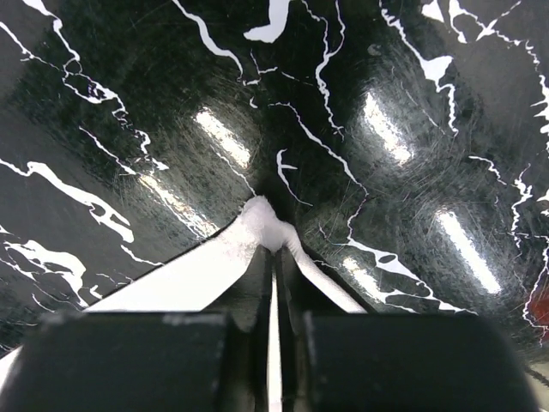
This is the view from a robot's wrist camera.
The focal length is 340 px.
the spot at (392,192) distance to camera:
5.0 in
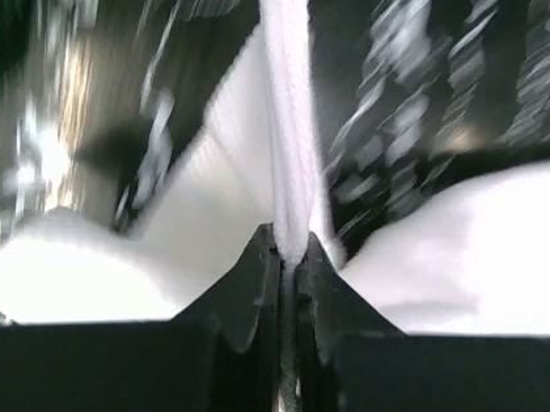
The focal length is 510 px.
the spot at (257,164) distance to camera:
9.9 in
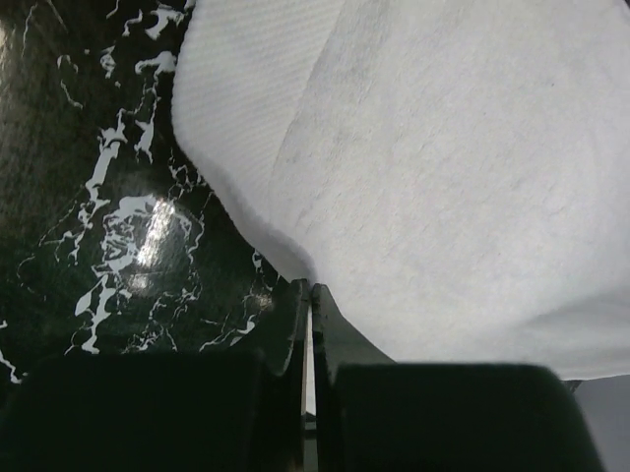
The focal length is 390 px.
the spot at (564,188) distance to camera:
16.2 in
